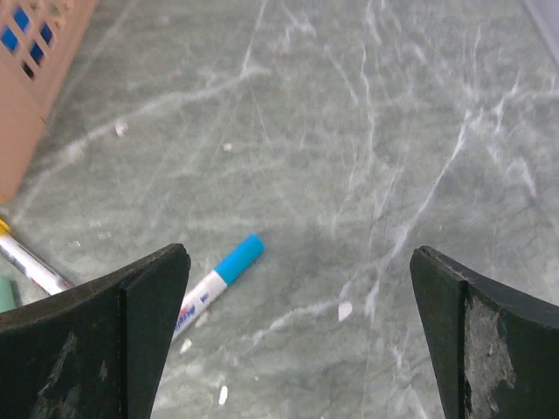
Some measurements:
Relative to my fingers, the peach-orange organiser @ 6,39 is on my left.
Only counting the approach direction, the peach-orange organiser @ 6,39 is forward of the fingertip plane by 145 mm.
